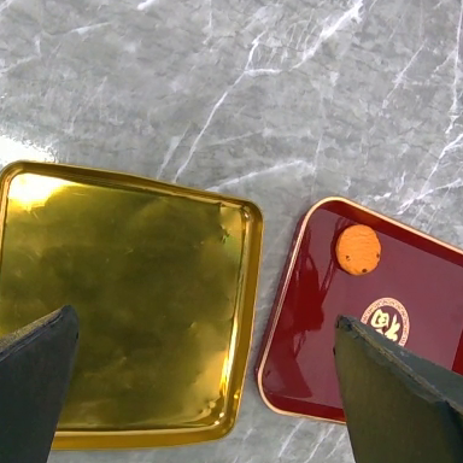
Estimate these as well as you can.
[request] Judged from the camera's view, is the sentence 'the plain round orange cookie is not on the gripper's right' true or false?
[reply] False
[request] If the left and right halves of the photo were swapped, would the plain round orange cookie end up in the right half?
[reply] No
